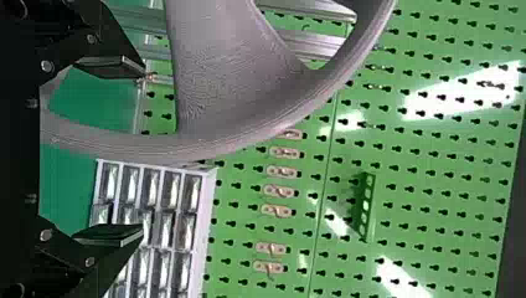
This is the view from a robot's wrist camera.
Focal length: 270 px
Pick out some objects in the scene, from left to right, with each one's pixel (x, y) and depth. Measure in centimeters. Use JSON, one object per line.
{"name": "gray plastic wheel", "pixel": [240, 85], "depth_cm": 16.0}
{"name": "green terminal block", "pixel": [361, 220], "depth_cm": 66.1}

